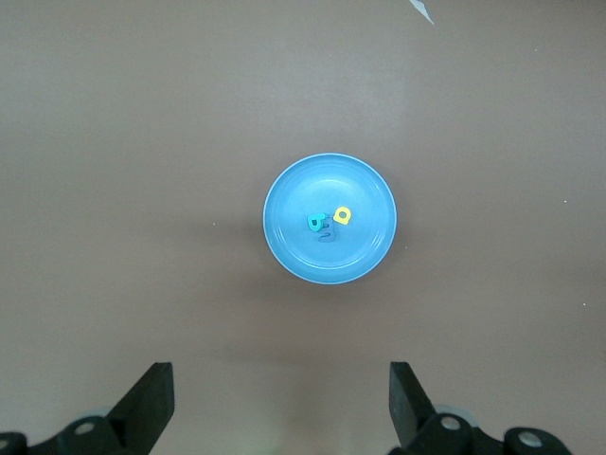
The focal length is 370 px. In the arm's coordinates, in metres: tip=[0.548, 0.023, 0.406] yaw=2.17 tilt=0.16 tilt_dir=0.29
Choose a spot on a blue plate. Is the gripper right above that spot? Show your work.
Blue plate: pixel (327, 245)
Where the gripper would land: (311, 208)
Offset right in the image ≈ 0.022 m
Offset up in the image ≈ -0.058 m
Image right, in the arm's axes = (cos(yaw), sin(yaw)) = (cos(2.17), sin(2.17)) = (-0.564, 0.826)
Image up, in the arm's axes = (-sin(yaw), cos(yaw)) = (-0.826, -0.564)
Move = offset right × image right + offset up × image up = 0.022 × (-0.564, 0.826) + (-0.058) × (-0.826, -0.564) = (0.036, 0.051) m
Goal = tip + move = (0.548, 0.023) + (0.036, 0.051) = (0.584, 0.074) m
Length of the move = √(0.036² + 0.051²) = 0.062 m
Lined up (within 0.02 m)? 0.062 ≥ 0.02, so no
